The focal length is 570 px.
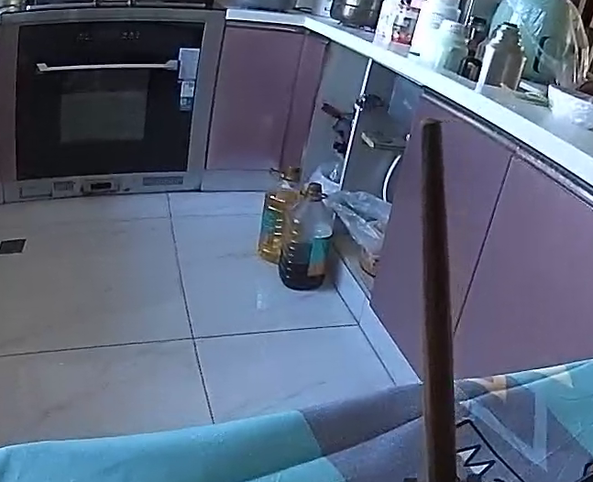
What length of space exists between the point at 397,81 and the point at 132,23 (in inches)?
43.05

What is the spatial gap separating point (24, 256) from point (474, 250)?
1.49 meters

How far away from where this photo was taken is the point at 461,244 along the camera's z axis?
1.14 meters

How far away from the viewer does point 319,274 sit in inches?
71.29

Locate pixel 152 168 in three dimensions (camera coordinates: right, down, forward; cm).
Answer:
(-60.3, -31.4, 229.2)

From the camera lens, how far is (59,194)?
220.4cm

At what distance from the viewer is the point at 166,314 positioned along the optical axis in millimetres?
1621

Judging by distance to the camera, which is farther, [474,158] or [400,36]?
[400,36]

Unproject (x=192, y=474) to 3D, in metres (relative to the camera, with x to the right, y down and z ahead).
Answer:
(-0.058, 0.115, 0.270)

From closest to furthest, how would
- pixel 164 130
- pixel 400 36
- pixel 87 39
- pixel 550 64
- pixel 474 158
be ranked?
pixel 474 158
pixel 550 64
pixel 400 36
pixel 87 39
pixel 164 130

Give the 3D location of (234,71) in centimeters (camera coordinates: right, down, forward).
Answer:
(-26.9, -67.6, 217.9)

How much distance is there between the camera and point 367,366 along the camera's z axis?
1.51 m

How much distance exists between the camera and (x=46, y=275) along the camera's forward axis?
68.06 inches

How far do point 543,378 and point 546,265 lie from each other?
551 millimetres

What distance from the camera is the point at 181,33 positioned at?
2.05 metres

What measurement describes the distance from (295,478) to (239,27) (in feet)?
6.79

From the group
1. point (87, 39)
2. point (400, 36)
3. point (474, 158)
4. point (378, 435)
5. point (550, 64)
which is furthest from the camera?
point (87, 39)

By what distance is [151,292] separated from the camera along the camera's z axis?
1.71 metres

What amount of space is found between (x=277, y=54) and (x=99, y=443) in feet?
6.85

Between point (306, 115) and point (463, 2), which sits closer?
point (463, 2)

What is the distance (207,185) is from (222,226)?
12.49 inches

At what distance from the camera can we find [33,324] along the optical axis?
150.1 cm
